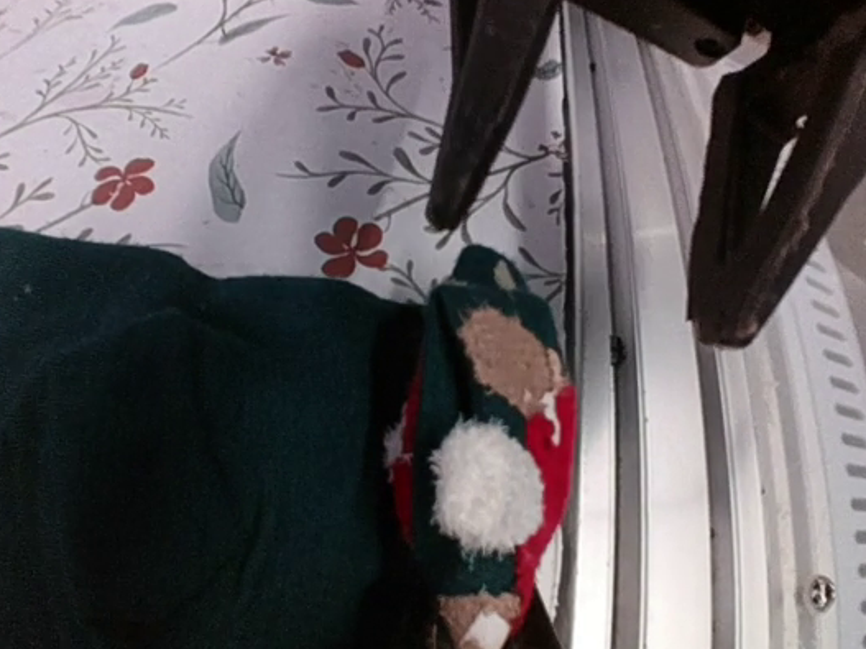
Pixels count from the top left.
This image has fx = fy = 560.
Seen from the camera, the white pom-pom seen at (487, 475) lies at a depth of 8 cm.
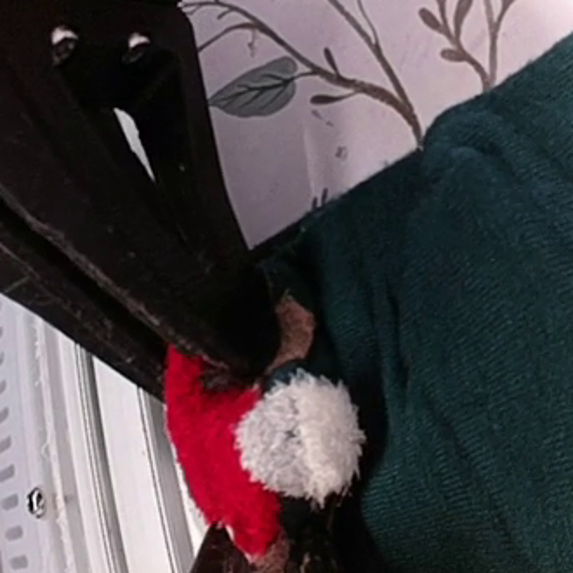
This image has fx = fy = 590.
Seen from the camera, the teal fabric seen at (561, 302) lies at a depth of 7 cm.
